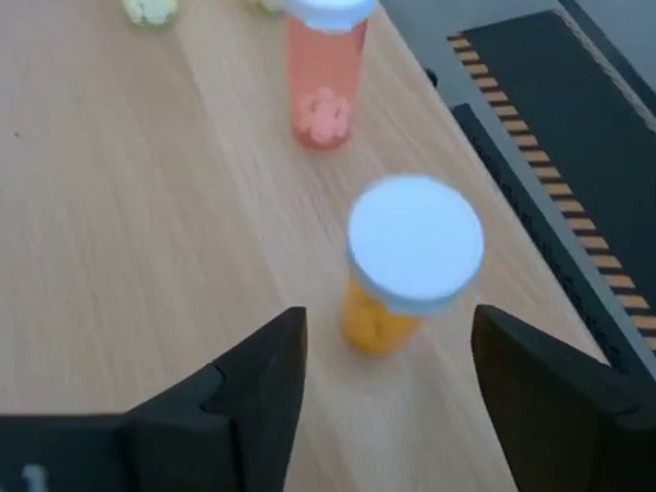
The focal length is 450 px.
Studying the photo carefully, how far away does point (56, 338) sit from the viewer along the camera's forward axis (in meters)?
0.135

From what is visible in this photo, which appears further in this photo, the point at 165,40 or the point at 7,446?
the point at 165,40

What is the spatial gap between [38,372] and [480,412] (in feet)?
0.421

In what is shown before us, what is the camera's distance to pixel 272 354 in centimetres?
7.8

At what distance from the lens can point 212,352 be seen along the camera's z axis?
0.135 meters

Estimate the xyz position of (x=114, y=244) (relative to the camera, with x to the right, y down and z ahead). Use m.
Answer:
(-0.069, 0.000, 0.148)

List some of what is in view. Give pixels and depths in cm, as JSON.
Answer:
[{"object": "pink bottle", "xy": [326, 64], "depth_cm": 13.1}]

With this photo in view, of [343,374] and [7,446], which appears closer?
[7,446]

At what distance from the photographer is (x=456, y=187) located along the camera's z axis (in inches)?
6.38

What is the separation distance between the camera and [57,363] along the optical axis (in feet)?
0.434

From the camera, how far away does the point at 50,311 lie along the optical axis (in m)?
0.139

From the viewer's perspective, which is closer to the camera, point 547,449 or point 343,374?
point 547,449

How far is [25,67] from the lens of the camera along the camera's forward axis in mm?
177

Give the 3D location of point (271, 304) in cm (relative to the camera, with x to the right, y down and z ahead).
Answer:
(-1.8, 1.8, 14.2)

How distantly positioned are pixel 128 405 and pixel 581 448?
114 millimetres

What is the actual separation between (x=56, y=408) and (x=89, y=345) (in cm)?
1.8

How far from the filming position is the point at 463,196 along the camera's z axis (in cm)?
16.1

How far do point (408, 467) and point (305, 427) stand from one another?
3.1 cm
